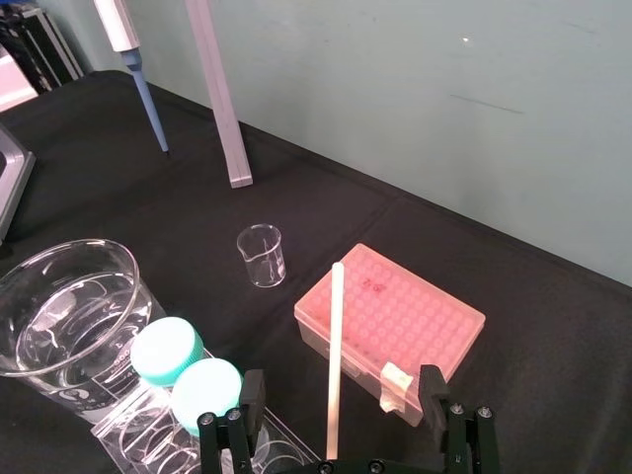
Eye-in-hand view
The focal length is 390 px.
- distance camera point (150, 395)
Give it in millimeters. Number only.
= 238
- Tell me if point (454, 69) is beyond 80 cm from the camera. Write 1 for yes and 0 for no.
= 0
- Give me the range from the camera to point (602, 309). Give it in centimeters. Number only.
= 33.3
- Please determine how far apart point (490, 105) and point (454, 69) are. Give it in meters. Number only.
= 0.079
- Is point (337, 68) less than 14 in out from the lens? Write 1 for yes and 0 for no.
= 0
